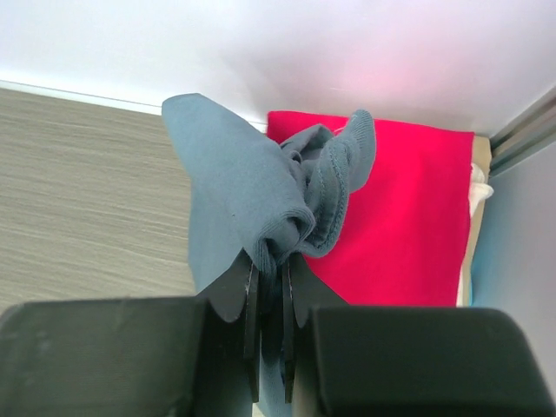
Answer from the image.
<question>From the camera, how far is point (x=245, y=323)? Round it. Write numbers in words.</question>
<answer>Seven centimetres.</answer>
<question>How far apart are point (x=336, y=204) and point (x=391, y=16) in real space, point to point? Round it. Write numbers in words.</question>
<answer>Twenty-one centimetres.</answer>
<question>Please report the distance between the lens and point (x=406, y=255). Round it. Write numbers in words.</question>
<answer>Thirty-four centimetres.</answer>
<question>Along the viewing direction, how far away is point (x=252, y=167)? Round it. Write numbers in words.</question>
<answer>Fourteen centimetres.</answer>
